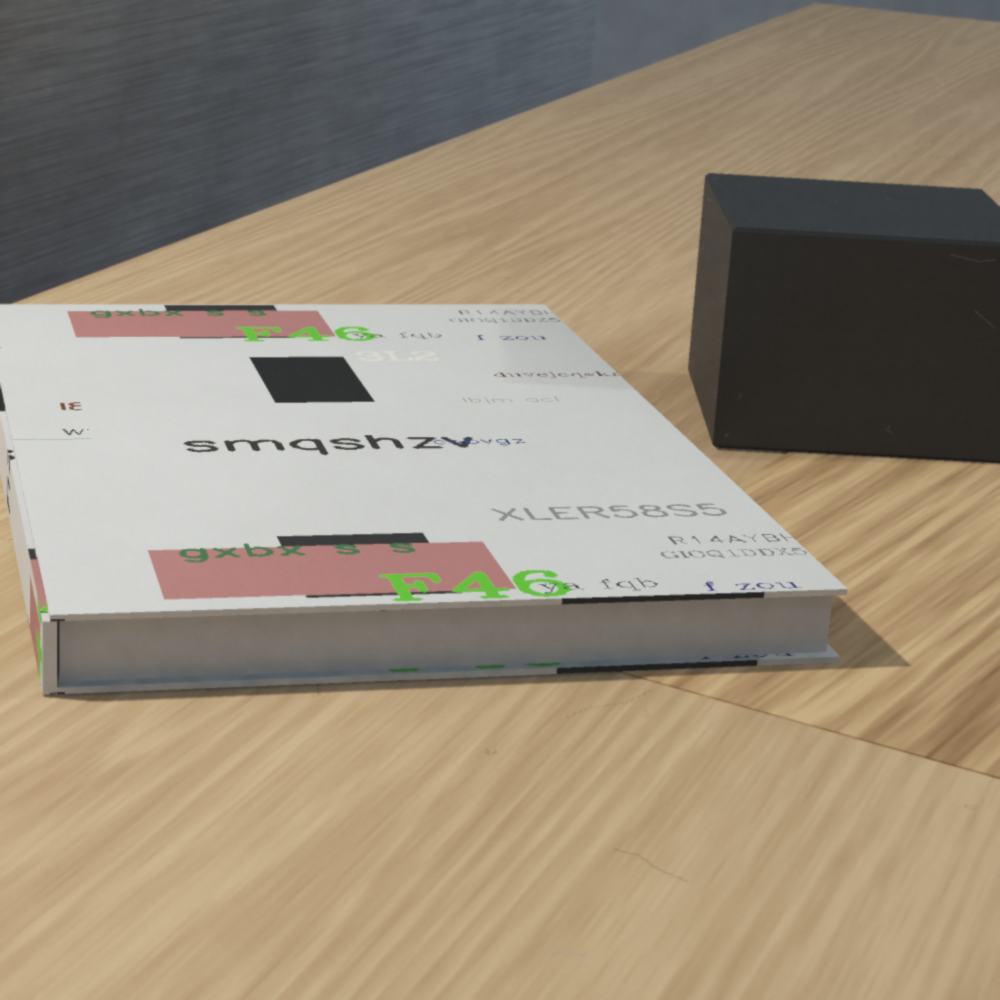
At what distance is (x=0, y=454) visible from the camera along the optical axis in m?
0.439

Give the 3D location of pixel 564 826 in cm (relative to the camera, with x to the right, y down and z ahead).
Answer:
(0.8, 4.3, 31.8)

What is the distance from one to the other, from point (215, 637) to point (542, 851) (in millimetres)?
68

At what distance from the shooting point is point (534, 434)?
0.442 meters

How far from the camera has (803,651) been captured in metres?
0.378

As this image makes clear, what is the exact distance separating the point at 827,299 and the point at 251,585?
0.160 metres

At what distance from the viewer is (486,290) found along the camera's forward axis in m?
0.599

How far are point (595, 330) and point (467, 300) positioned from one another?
37 mm

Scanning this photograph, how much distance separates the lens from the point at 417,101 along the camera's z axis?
3.539 feet

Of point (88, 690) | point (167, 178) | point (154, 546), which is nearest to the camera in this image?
point (88, 690)

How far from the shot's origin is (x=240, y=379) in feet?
1.523

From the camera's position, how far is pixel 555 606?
36.5cm

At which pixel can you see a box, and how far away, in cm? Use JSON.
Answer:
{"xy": [848, 318], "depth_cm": 47.4}

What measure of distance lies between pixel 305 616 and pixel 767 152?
1.598ft

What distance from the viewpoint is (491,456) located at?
427mm

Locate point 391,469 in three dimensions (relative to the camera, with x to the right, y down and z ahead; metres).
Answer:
(-0.019, -0.005, 0.417)

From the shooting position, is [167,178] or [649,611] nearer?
[649,611]

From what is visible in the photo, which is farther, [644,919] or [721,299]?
[721,299]
